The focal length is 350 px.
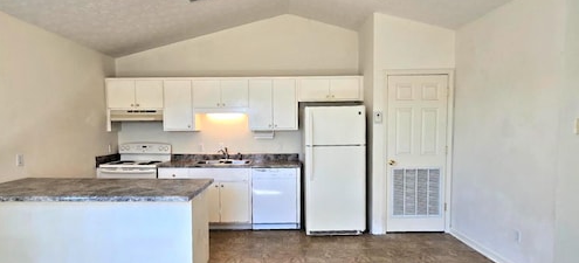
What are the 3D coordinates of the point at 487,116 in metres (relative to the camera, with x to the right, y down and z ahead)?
(1.96, -0.15, 3.57)

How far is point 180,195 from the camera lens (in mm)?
2467

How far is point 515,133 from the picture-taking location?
315 centimetres

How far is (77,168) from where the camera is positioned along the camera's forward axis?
3.93 metres

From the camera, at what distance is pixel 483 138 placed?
11.9 ft

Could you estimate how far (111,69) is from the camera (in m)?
4.81

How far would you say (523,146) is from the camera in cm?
305

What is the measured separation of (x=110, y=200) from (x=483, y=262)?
333cm

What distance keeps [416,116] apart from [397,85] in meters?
0.43

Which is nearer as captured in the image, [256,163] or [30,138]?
[30,138]

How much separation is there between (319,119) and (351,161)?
631 millimetres

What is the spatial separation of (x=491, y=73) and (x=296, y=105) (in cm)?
219

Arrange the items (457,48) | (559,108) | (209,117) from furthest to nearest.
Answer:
(209,117) → (457,48) → (559,108)

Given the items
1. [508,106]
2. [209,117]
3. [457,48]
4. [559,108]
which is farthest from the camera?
[209,117]

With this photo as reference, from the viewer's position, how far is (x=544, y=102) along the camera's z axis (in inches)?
112

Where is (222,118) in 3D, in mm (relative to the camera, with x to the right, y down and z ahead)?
(-945, -178, 4972)

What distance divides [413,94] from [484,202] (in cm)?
143

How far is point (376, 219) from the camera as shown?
4.25 m

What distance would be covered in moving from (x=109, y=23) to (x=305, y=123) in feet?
7.72

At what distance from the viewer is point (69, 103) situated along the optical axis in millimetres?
3797

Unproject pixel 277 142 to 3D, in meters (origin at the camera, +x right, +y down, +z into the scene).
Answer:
(-0.17, 0.15, 5.01)

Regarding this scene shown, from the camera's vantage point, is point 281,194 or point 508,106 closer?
point 508,106
